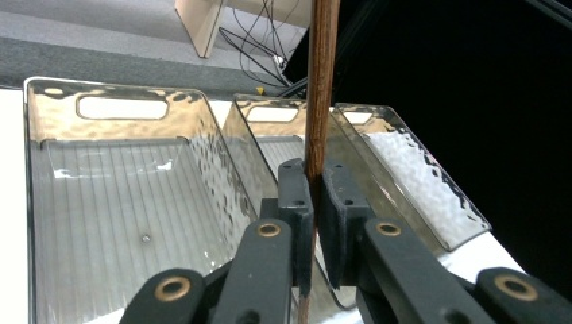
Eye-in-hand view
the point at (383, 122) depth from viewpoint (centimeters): 56
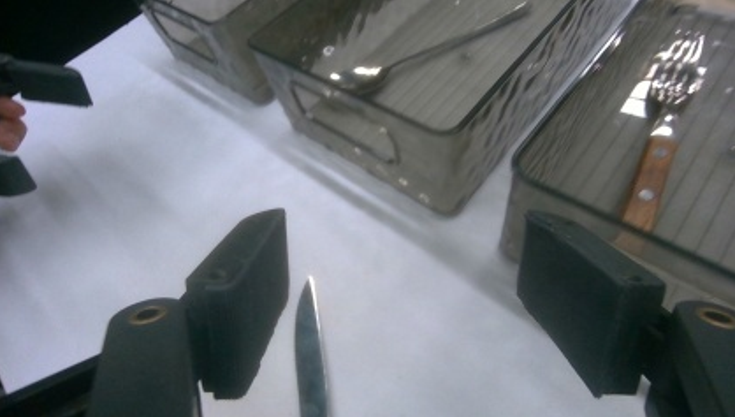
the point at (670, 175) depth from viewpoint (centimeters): 22
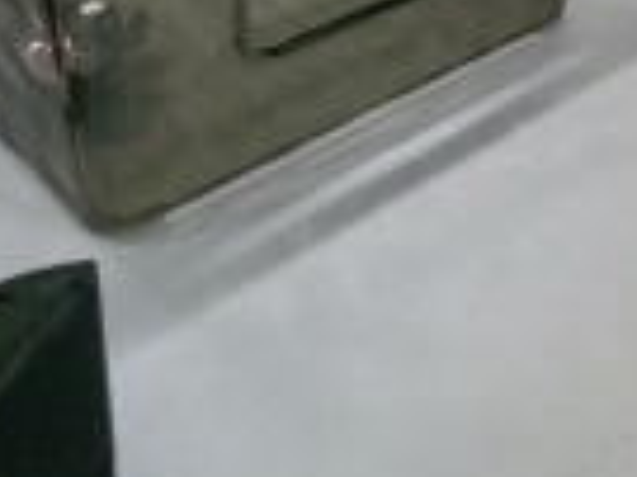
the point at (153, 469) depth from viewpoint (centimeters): 18
